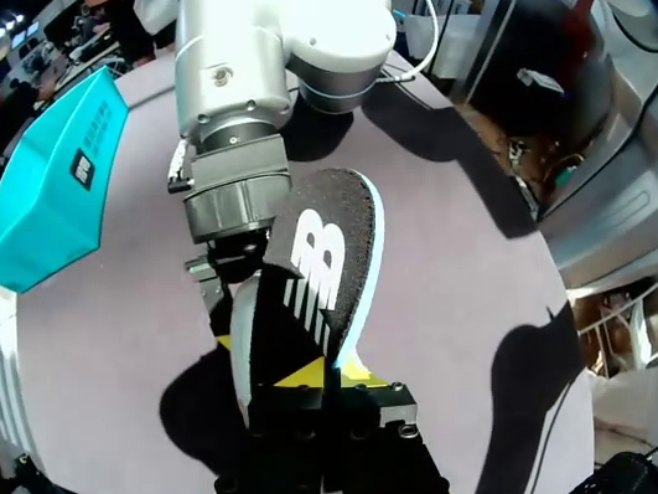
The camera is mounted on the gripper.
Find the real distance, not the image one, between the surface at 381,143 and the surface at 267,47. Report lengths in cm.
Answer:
roughly 23.4 cm
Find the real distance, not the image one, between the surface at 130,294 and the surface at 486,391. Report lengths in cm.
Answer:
roughly 44.1 cm
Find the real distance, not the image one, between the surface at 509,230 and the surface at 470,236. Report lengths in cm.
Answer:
roughly 7.8 cm
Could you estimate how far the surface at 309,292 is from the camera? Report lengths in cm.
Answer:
roughly 11.0 cm
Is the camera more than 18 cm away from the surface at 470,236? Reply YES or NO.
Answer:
YES
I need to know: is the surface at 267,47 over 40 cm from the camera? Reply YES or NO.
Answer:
NO
